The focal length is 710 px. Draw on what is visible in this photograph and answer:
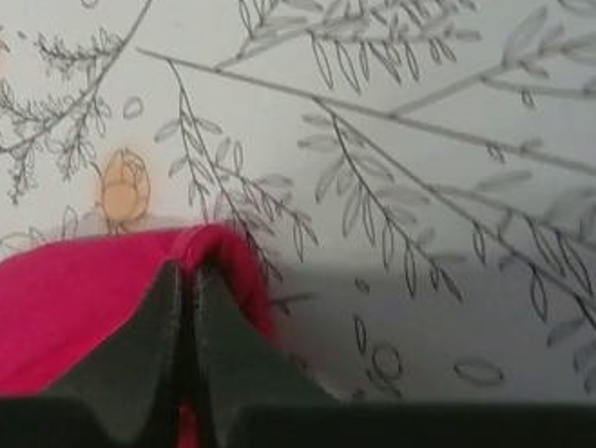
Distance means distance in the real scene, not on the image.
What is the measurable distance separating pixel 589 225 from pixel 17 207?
0.148 m

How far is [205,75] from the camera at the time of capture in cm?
14.6

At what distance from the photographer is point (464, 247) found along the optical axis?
4.71 inches

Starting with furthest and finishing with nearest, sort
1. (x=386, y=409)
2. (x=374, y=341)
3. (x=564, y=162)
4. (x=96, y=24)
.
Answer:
(x=96, y=24) > (x=374, y=341) > (x=564, y=162) > (x=386, y=409)

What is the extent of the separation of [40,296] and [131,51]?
73 mm

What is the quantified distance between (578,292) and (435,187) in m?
0.026

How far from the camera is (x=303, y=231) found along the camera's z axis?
13.7 centimetres

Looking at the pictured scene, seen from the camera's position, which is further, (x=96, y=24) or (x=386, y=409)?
(x=96, y=24)

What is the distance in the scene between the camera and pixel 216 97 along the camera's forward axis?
14.5cm

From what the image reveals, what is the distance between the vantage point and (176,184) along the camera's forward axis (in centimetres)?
15.5

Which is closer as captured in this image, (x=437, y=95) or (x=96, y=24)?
(x=437, y=95)

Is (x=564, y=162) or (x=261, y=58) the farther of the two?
(x=261, y=58)

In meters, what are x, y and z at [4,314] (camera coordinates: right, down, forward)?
(-0.085, 0.026, 0.198)

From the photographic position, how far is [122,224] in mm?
168

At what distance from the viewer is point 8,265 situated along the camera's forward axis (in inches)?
7.67

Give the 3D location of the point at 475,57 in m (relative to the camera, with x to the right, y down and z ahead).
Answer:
(0.027, -0.026, 0.114)

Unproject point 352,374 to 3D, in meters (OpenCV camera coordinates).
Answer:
(0.010, 0.028, 0.136)

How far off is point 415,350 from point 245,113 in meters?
0.055

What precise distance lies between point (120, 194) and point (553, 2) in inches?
4.05

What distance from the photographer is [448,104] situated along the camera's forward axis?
11.7 cm

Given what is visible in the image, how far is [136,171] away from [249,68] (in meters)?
0.041

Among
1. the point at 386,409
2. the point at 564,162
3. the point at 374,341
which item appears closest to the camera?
the point at 386,409

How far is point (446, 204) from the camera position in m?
0.120
